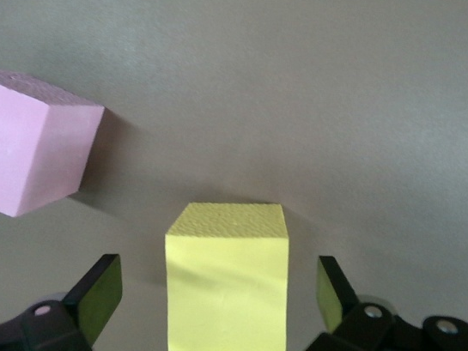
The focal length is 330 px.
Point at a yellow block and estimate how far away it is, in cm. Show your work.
Location: (226, 248)
Endpoints: (167, 277), (287, 277)
Apparent span = 287 - 167 = 120 px
True span ≈ 5.8 cm
Distance from the camera = focal length · true span / apparent span = 330 · 5.8 / 120 = 15.9 cm
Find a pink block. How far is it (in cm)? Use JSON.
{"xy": [29, 131], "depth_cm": 16.2}
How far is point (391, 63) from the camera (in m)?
0.202
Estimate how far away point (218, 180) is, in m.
0.218
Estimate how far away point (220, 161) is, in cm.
21.7
